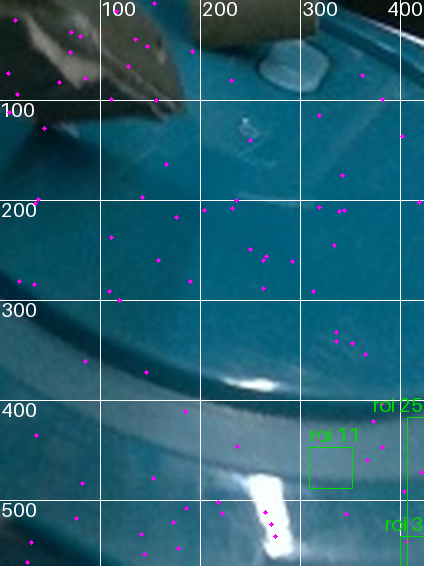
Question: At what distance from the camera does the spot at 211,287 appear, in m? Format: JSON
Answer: {"estimate_m": 0.080}

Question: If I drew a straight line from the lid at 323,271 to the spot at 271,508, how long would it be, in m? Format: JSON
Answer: {"estimate_m": 0.035}

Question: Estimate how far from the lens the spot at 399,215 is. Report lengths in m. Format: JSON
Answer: {"estimate_m": 0.113}

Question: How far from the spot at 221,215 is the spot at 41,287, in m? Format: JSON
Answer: {"estimate_m": 0.035}

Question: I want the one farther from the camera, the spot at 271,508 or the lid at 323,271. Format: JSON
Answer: {"estimate": "lid at 323,271"}

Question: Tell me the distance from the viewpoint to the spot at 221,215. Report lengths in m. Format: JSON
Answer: {"estimate_m": 0.101}

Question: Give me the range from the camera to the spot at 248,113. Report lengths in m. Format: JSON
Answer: {"estimate_m": 0.123}

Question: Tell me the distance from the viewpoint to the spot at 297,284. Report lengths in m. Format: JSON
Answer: {"estimate_m": 0.086}

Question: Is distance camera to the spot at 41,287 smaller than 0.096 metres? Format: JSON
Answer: {"estimate": true}

